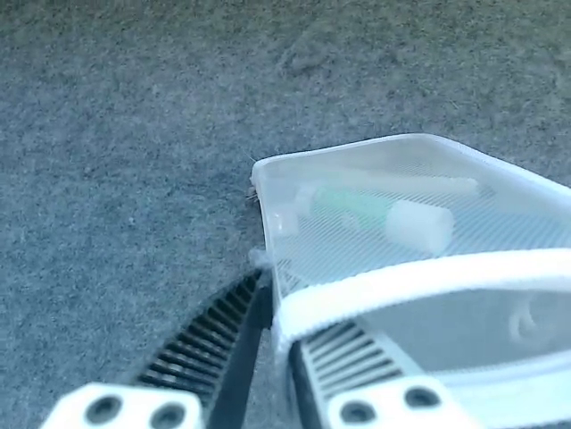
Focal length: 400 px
* **range to the spot at <297, 156>:** 0.297 metres
* **the spot at <186, 155> distance from viewpoint:** 0.314 metres
* **real distance the spot at <463, 58> to the spot at <166, 376>:** 0.310 metres
